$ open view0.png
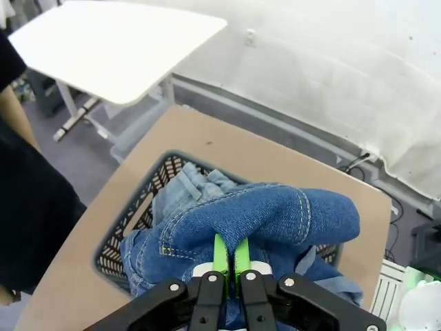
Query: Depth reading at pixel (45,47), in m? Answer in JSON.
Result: {"answer_m": 0.82}
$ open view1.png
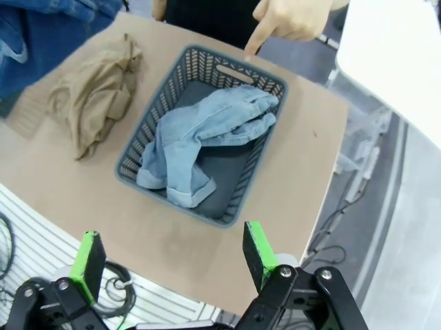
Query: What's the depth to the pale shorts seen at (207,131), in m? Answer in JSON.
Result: {"answer_m": 0.40}
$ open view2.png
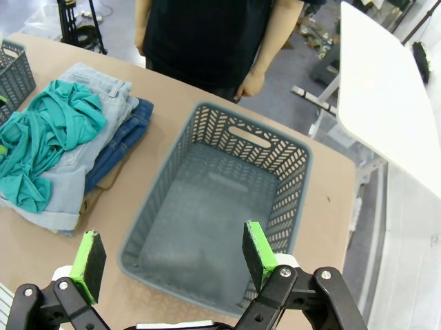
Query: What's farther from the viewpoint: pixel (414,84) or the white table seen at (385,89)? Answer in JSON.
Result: {"answer": "pixel (414,84)"}
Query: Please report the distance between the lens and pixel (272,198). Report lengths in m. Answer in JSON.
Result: {"answer_m": 0.50}
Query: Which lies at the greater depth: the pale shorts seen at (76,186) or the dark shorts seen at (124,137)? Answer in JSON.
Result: {"answer": "dark shorts"}
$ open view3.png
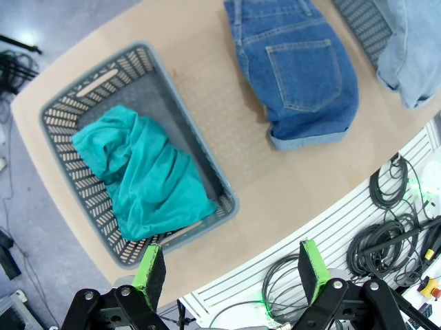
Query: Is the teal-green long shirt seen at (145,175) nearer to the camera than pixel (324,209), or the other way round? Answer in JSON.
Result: {"answer": "teal-green long shirt seen at (145,175)"}
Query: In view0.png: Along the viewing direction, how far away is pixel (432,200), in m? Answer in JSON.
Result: {"answer_m": 1.40}
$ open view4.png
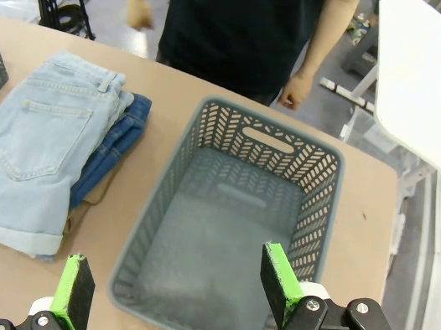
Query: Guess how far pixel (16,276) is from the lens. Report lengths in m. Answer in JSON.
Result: {"answer_m": 0.37}
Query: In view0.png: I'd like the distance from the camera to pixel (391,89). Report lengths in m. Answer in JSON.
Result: {"answer_m": 1.15}
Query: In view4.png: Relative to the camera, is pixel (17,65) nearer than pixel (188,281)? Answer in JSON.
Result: {"answer": false}
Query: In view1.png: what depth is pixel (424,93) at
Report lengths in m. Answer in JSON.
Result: {"answer_m": 0.67}
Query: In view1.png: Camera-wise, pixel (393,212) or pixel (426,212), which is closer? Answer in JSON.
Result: {"answer": "pixel (426,212)"}
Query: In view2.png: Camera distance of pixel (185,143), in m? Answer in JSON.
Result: {"answer_m": 0.45}
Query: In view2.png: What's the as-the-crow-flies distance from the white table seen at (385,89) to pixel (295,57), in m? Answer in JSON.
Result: {"answer_m": 1.53}
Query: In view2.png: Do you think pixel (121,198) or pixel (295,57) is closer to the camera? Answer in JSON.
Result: {"answer": "pixel (121,198)"}
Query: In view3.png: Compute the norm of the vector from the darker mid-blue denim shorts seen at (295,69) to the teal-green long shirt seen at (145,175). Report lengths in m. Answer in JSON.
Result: {"answer_m": 0.31}
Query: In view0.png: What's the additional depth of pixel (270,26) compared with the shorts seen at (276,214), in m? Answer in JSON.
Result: {"answer_m": 1.16}
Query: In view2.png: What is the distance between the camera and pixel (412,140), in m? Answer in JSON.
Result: {"answer_m": 0.74}
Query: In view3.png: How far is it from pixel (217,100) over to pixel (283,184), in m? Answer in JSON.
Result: {"answer_m": 0.21}
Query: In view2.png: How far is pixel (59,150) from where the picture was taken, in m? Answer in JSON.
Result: {"answer_m": 0.34}
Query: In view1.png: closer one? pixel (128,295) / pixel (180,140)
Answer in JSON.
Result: {"answer": "pixel (180,140)"}
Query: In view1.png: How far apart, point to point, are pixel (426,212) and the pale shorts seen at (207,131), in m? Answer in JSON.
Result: {"answer_m": 1.49}
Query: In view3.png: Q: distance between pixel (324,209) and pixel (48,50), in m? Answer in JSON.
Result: {"answer_m": 1.67}
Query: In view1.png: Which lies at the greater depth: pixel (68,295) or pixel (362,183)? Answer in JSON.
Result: {"answer": "pixel (362,183)"}
